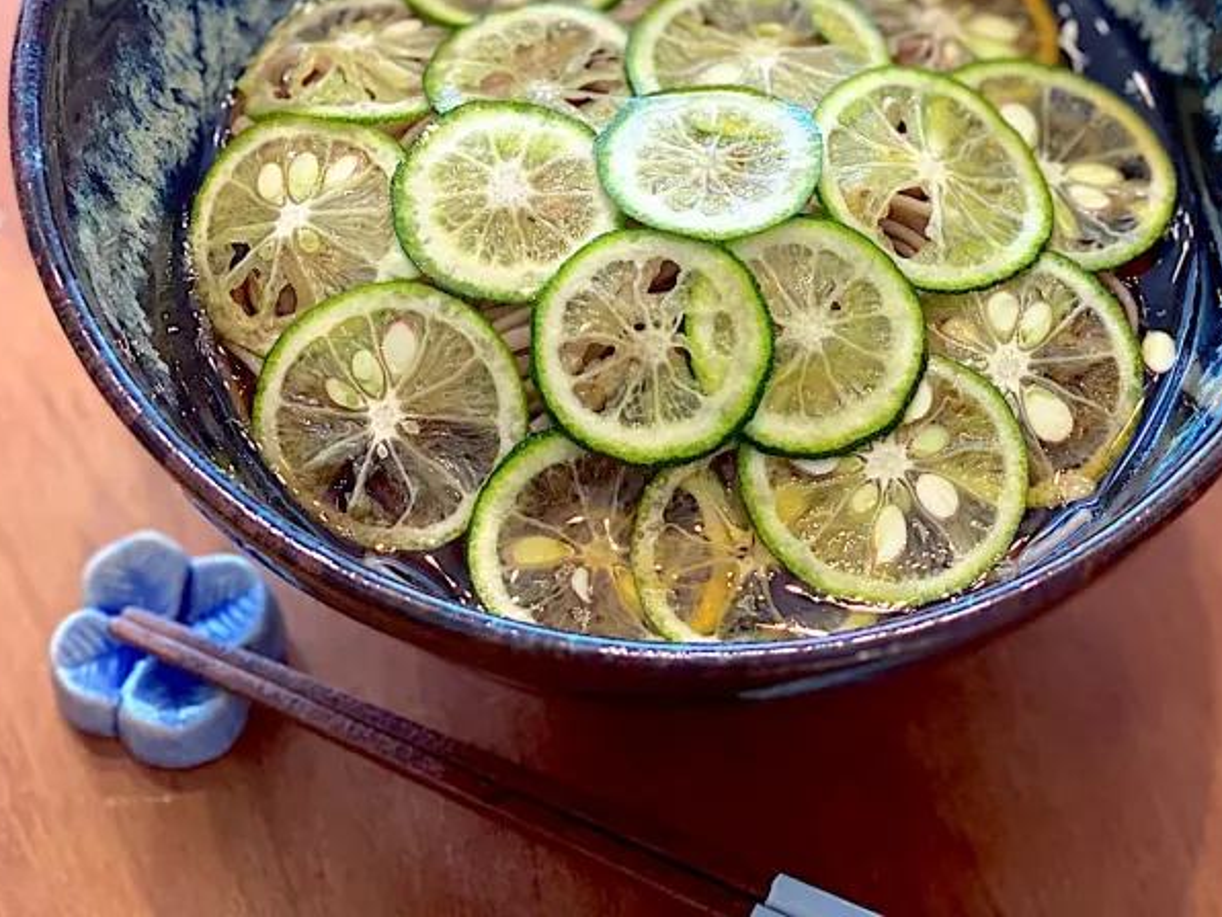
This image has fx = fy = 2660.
Query: Figure out the length of the green citrus slice at 899,499.
Result: At full length, the green citrus slice at 899,499 measures close to 3.6cm.
Query: What's the minimum gripper opening that fits around the blue flower chopstick rest at 144,680?
Result: Side to side, the width of the blue flower chopstick rest at 144,680 is about 2.8cm.
